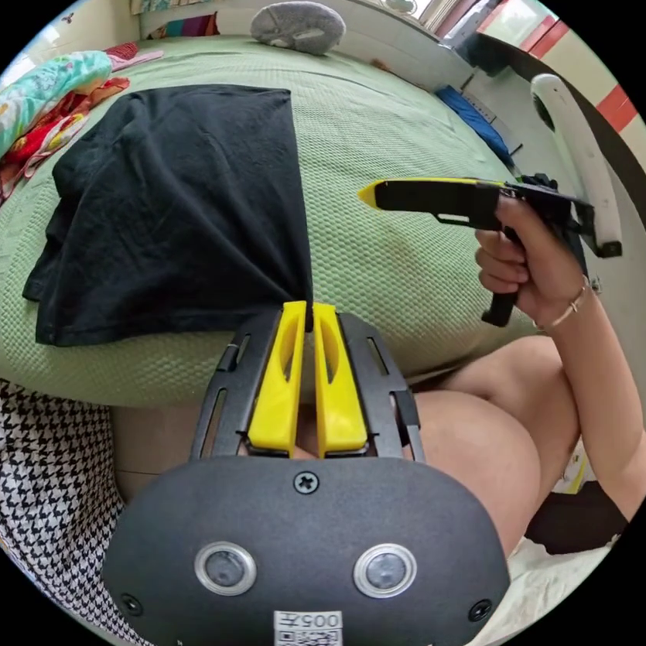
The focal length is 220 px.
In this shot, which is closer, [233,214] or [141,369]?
[141,369]

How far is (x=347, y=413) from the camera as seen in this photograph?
72 mm

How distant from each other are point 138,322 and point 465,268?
36.8 cm

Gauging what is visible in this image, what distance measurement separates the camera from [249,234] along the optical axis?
6.66 inches

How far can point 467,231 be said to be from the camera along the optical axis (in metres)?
0.291

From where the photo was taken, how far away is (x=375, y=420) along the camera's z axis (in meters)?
0.070

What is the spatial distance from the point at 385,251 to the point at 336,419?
0.643ft

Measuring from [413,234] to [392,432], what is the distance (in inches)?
9.47

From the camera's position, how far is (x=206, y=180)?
0.527 ft

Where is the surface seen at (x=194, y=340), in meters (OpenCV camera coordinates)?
(-0.101, 0.014, 0.152)

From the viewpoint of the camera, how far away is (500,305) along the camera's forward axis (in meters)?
0.196

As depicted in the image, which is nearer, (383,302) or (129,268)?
(129,268)

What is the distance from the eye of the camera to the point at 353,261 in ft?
0.676

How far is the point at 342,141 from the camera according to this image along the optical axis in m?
0.246

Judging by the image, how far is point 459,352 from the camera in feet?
0.940

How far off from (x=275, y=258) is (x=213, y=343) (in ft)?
0.287

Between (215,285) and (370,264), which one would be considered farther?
(370,264)

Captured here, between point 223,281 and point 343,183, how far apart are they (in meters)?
0.183

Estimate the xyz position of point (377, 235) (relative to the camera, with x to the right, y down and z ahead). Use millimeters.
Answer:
(60, -94, 221)

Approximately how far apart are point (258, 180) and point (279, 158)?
0.048 m

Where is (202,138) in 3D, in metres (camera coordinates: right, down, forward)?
(-0.130, -0.204, 0.162)

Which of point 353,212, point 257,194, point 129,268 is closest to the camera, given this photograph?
point 129,268

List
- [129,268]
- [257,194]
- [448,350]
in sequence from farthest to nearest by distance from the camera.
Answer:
[448,350], [257,194], [129,268]
